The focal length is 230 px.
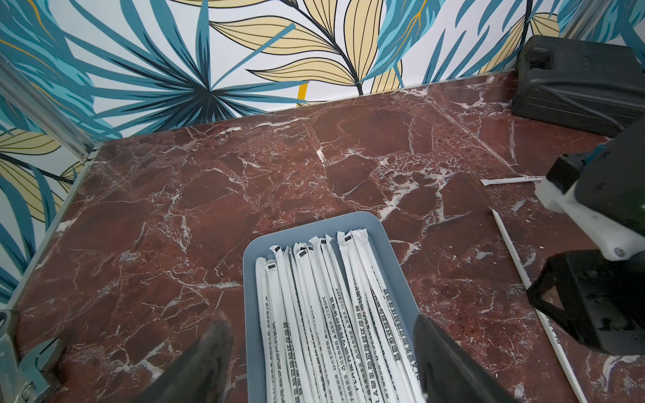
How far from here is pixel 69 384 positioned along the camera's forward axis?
25.6 cm

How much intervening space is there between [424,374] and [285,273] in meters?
0.23

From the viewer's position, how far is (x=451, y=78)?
23.37 inches

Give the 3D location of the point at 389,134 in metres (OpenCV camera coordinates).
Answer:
(0.136, -0.124, 0.457)

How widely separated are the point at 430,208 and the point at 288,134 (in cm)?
30.5

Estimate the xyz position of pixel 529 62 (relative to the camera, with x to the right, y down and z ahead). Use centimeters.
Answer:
(46.0, -28.5, 50.0)

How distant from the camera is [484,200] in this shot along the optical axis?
357 millimetres

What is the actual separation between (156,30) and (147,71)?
7.9 cm

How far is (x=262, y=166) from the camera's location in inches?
16.94

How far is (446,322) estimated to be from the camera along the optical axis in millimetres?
268

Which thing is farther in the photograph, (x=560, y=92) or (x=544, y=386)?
(x=560, y=92)

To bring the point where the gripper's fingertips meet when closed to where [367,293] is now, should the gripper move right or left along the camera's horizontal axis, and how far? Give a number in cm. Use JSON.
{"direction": "right", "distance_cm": 5.6}

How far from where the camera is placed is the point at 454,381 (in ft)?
0.22

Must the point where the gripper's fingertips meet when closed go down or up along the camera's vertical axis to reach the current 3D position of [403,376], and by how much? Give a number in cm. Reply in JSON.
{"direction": "down", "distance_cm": 12.4}

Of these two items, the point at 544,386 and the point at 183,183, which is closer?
the point at 544,386

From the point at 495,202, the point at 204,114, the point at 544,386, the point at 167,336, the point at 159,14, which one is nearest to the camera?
the point at 544,386

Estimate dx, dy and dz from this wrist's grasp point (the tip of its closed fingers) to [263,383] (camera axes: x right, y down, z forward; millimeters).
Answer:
(-63, 134, 147)

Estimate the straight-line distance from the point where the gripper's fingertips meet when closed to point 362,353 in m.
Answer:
0.19

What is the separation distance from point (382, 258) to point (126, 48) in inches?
22.02

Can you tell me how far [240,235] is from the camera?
350 millimetres

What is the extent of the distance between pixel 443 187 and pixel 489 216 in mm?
75

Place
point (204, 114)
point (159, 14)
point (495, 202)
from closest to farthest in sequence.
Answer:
point (495, 202) < point (159, 14) < point (204, 114)

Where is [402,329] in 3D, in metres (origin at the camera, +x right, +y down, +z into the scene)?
(0.095, 0.142, 0.265)

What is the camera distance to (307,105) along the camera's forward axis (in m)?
0.53

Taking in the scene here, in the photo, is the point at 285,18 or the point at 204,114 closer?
the point at 285,18

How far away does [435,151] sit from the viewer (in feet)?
1.39

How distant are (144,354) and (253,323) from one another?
13.6cm
